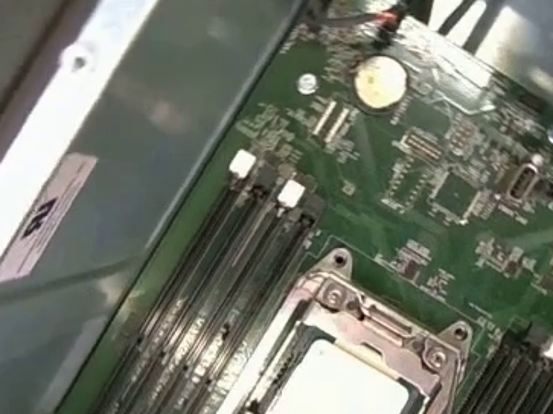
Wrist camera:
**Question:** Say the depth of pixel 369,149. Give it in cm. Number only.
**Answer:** 23.4

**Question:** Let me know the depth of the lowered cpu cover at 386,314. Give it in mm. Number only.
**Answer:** 227

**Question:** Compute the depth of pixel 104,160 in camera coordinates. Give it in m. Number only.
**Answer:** 0.140

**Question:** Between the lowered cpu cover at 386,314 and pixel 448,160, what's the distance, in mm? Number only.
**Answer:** 65

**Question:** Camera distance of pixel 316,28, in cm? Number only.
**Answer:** 23.5

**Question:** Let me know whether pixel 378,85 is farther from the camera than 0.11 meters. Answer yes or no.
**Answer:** Yes.

